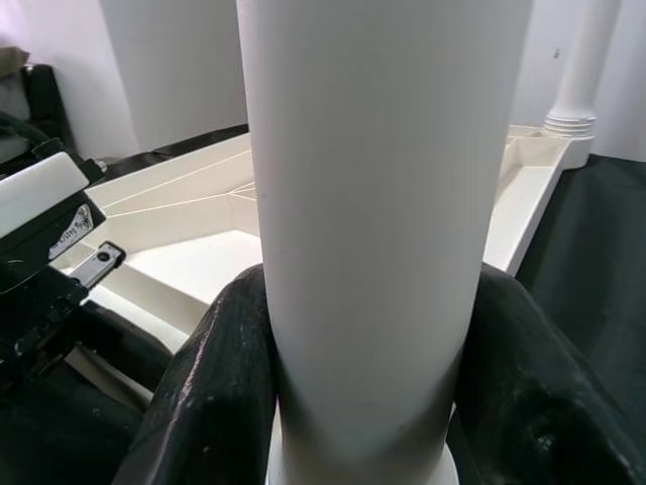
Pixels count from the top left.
what's the gap in depth from the spot at pixel x=398, y=442 to the spot at pixel x=39, y=372
I need it in cm. Format: JSON
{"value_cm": 9.9}

I need the actual distance from the spot at pixel x=398, y=442 to the spot at pixel x=45, y=193, not the on-screen one. I need it in cm. Format: JSON
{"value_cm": 11.8}

how far the spot at pixel x=128, y=214 from the spot at pixel x=351, y=392
I need it in cm. Format: JSON
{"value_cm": 27.9}

Do you think the spot at pixel x=351, y=392 or the spot at pixel x=128, y=214 is closer to the camera? Format: JSON
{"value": "spot at pixel x=351, y=392"}

Does the spot at pixel x=45, y=193 fall at a range of less than 5 cm from the camera? Format: JSON
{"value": false}

What's the z-distance of the spot at pixel x=4, y=210 from the camera? I need it in cm. Format: JSON
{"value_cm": 11.1}

Find the depth of the spot at pixel x=605, y=248. I need it in cm. Format: JSON
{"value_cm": 27.4}

